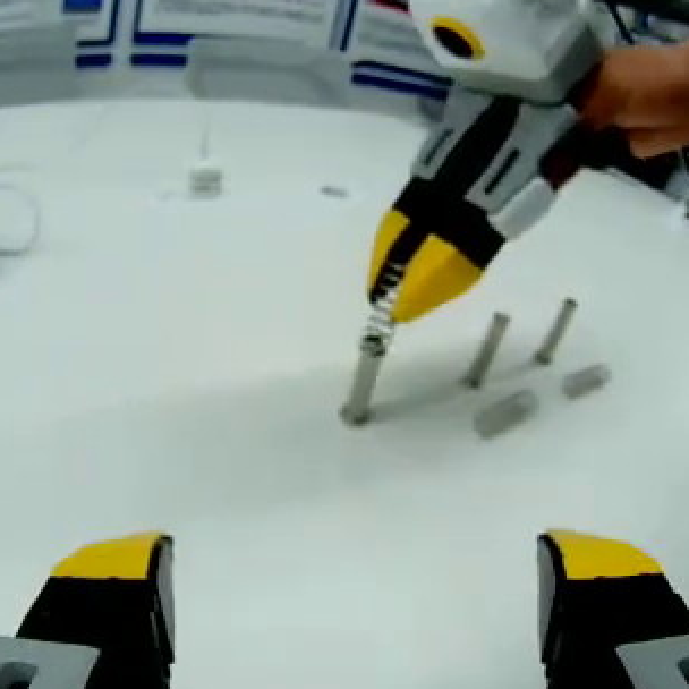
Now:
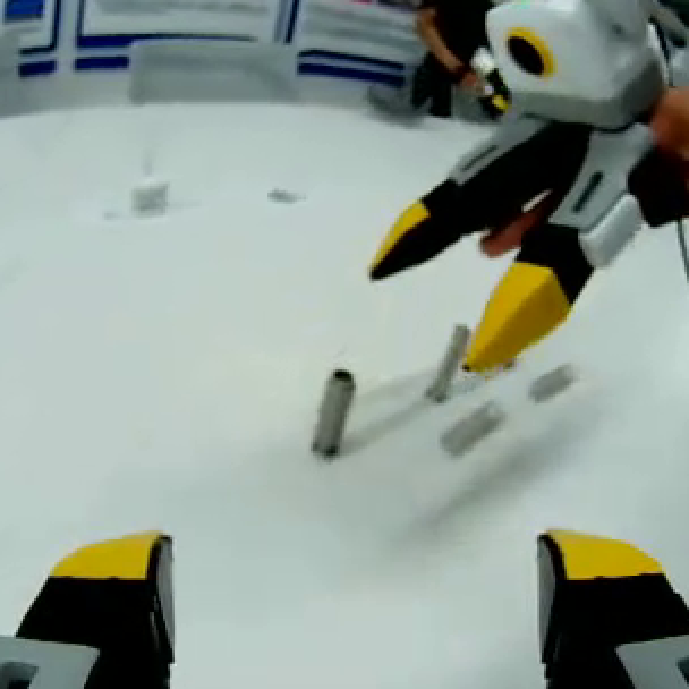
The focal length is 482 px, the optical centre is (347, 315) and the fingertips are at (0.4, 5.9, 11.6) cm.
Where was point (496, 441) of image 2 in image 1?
[527, 429]
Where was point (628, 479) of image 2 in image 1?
[656, 479]
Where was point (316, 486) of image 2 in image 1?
[341, 456]
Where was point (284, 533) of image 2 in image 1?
[307, 497]
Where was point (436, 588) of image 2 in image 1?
[456, 572]
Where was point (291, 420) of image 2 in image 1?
[320, 391]
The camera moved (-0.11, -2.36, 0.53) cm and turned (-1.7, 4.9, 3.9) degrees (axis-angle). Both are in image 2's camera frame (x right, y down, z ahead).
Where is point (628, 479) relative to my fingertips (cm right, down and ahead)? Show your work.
Match in image 1: (656, 479)
Lens distortion: large, but it has little effect on this depth
Without the rotation = (656, 479) rotated by (1.7, -4.9, -3.9) degrees = (608, 437)
Parallax in y = 437 - 479 = -42 px
Pixels from centre = 437 - 315 = 122 px
Depth = (focal length · move down - pixels from centre · move ahead) / parallax = (482 · (-2.36) - 122 · 0.53) / (-42) = (-1137.52 - 64.66) / (-42) = -1202.18 / (-42) = 28.6 cm
Right of the camera ≈ 20.0 cm
Down from the camera ≈ 11.6 cm
Offset = (right, down, depth) - fingertips = (20.0, 11.6, 28.6) - (0.4, 5.9, 11.6) = (19.6, 5.7, 17.0) cm
Is that point where the fingertips would close? no
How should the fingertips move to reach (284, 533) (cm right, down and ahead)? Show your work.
Match in image 1: (307, 497)
Lens distortion: too large to triangulate
Estimated depth ≈ 21.8 cm
Right of the camera ≈ -3.1 cm
Down from the camera ≈ 10.7 cm
Offset = (right, down, depth) - fingertips = (-3.1, 10.7, 21.8) - (0.4, 5.9, 11.6) = (-3.5, 4.8, 10.2) cm
Is that point where the fingertips would close? no
